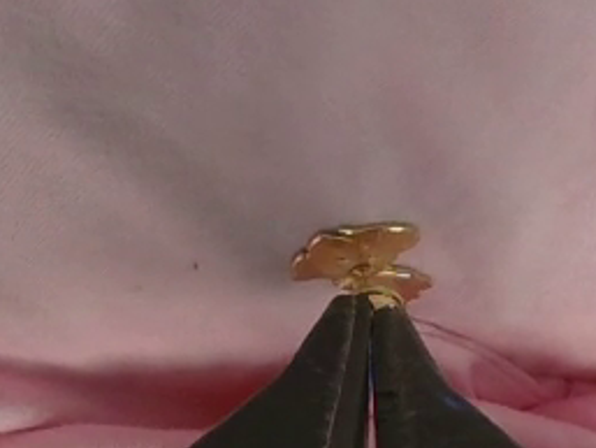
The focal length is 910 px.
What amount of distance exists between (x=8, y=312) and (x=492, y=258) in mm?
82

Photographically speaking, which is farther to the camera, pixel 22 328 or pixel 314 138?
pixel 22 328

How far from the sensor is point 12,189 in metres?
0.127

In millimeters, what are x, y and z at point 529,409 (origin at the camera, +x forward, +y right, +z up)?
(197, 51, -41)

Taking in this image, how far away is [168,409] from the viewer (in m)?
0.186

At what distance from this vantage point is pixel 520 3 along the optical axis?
0.351 feet

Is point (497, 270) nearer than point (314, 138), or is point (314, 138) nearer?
point (314, 138)

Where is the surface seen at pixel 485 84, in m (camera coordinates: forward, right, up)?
(0.119, 0.025, 0.018)

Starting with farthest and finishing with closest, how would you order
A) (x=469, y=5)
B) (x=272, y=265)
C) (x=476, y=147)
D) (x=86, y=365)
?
(x=86, y=365) > (x=272, y=265) > (x=476, y=147) > (x=469, y=5)

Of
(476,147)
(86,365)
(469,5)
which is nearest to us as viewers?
(469,5)

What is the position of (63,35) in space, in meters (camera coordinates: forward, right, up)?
(0.105, -0.026, 0.021)

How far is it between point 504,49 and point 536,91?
10mm

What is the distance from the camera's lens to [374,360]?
0.378ft

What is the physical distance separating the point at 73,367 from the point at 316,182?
0.068 m

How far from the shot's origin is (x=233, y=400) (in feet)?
0.629

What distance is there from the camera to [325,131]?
124 mm

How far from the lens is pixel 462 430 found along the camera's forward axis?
0.295 ft

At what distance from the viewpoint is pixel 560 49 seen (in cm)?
11.5

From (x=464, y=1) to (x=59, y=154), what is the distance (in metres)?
0.056

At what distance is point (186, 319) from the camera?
16.2 cm

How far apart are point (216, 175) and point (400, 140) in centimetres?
2.6

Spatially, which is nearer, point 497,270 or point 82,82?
point 82,82
